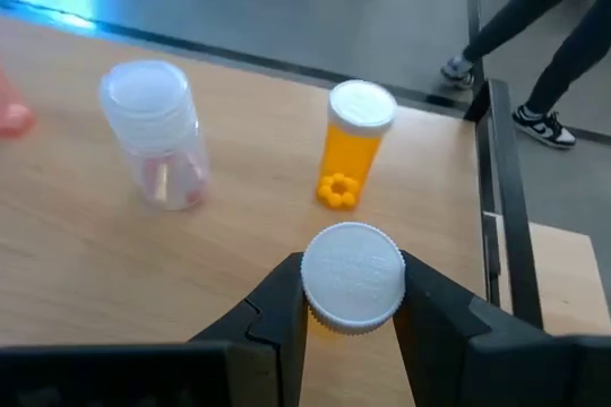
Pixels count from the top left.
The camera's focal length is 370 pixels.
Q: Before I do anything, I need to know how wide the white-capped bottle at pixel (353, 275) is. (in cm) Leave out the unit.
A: 2.5
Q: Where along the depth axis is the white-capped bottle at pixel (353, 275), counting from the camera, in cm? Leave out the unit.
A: 9.1
